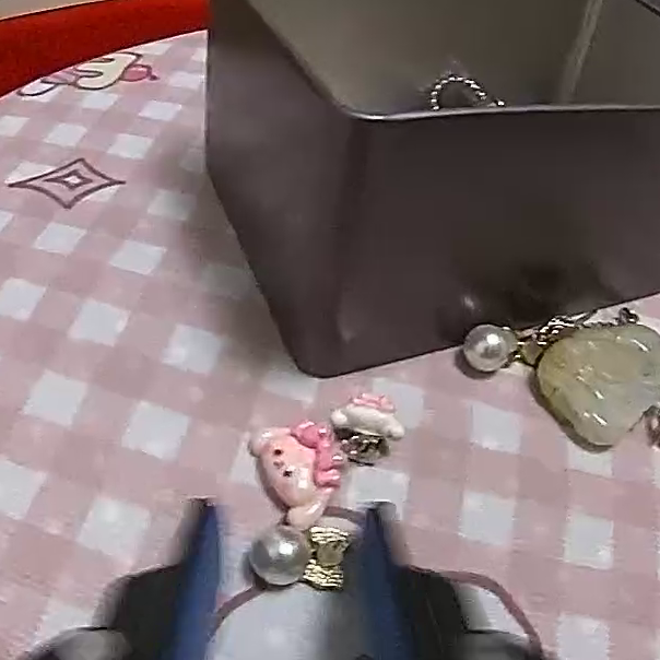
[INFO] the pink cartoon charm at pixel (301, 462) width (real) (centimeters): 1.7
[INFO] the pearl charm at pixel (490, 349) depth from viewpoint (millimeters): 156
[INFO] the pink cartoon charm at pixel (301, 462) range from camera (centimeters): 13.8
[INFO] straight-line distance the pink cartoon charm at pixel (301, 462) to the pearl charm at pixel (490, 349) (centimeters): 5.4
